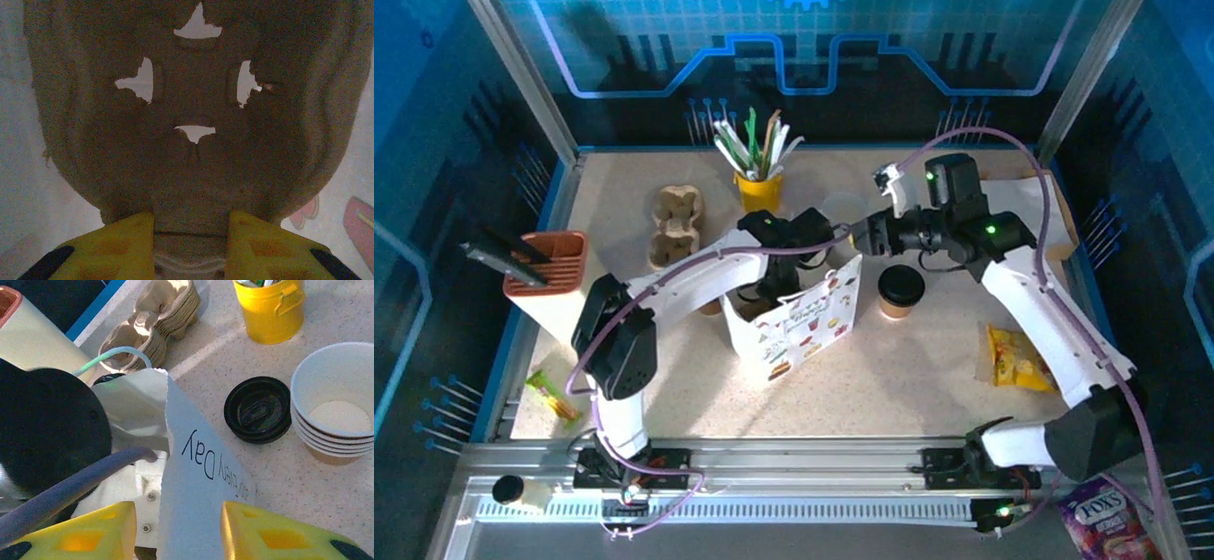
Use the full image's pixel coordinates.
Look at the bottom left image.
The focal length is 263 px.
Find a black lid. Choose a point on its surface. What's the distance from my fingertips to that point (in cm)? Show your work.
Where the fingertips would meet: pixel (177, 514), depth ≈ 9.3 cm
Black lid: pixel (257, 409), depth ≈ 35.9 cm
Forward = object depth − fingertip depth = 35.9 − 9.3 = 26.6 cm
Right of the fingertips ≈ 11.3 cm
Down from the fingertips ≈ -4.5 cm
Total distance = √(forward² + right² + down²) = √(26.6² + 11.3² + (-4.5)²) = 29.2 cm
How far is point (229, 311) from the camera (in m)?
0.493
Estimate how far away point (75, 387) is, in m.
0.125
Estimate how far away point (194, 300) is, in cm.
45.7
